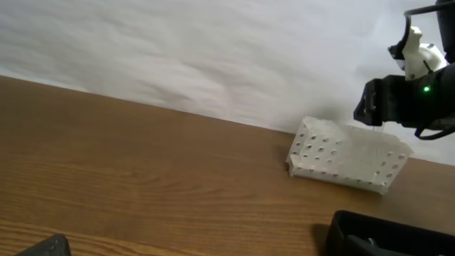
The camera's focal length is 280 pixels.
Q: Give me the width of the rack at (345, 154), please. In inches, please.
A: 4.0
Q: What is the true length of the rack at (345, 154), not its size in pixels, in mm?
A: 184
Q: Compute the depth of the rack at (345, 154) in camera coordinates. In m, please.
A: 0.460
